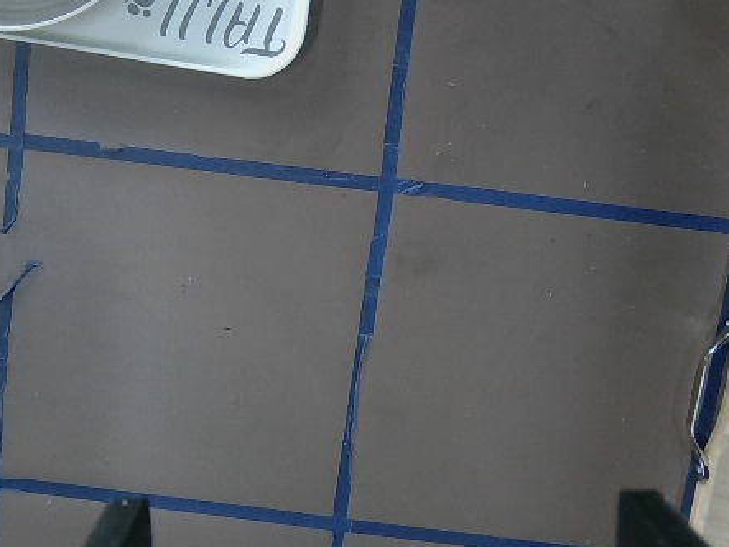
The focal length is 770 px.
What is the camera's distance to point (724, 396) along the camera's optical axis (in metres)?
0.529

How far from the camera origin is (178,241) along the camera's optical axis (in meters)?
0.503

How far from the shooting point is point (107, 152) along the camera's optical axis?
491 mm

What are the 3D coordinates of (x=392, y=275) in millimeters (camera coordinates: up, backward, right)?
(-1, -514, 18)

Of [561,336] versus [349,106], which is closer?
[349,106]

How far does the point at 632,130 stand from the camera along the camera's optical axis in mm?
501

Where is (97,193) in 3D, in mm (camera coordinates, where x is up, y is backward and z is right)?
(53, -495, -176)

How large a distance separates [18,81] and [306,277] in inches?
8.96

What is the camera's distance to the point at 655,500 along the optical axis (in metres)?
0.146

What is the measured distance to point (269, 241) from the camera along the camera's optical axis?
50.6 cm

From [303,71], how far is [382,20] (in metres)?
0.060

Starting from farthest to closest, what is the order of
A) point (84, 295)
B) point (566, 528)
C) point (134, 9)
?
point (566, 528) > point (84, 295) > point (134, 9)

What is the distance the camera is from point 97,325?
511 mm

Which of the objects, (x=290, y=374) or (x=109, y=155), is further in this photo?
(x=290, y=374)

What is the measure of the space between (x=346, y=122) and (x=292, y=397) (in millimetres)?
190

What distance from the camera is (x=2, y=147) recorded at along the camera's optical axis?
488 millimetres

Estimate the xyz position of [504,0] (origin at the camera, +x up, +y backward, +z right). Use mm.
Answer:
(173, -483, 89)

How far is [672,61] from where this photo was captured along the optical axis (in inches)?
19.43

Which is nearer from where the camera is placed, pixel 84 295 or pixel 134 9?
pixel 134 9

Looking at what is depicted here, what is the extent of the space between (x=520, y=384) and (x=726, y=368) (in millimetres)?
136

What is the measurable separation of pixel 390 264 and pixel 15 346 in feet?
0.854

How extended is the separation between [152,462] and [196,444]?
34 mm

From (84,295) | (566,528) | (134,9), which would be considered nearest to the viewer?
(134,9)
